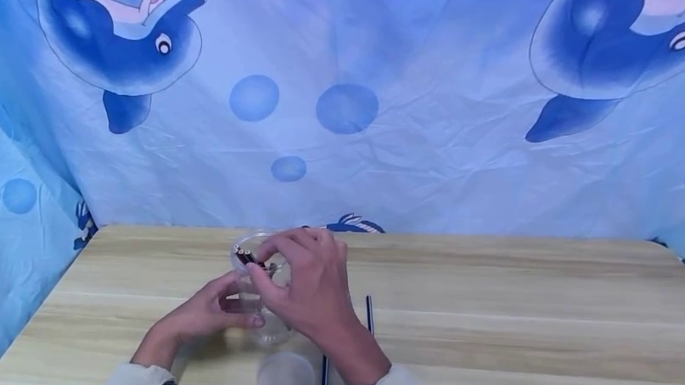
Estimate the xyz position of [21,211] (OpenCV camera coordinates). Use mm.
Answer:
(-491, 31, 534)

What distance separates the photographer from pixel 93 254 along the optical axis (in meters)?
0.65

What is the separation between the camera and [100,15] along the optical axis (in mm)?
477

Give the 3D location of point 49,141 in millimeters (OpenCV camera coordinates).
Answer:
(-524, -105, 639)

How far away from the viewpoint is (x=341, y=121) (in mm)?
598

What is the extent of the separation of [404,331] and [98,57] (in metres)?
0.60

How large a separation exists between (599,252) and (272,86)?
594mm

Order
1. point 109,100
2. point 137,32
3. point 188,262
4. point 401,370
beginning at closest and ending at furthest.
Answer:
point 401,370 → point 137,32 → point 109,100 → point 188,262

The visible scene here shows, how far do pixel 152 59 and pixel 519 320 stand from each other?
64.3 cm

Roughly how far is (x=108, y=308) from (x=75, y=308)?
52 millimetres

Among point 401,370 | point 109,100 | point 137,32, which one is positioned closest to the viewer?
point 401,370

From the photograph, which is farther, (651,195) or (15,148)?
(651,195)

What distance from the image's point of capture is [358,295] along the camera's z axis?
0.60 m

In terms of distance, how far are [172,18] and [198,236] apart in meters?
0.40

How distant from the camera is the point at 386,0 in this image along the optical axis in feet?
1.56

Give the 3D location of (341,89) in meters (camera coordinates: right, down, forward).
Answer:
(-0.003, -0.160, 0.570)

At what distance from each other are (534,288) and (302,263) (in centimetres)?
41.3

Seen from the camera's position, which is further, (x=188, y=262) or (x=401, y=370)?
(x=188, y=262)

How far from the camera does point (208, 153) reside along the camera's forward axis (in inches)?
24.28

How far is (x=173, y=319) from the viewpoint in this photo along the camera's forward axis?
438 millimetres

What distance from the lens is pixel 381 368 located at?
0.36m

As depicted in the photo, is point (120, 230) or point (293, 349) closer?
point (293, 349)

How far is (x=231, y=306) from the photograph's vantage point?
53.0cm
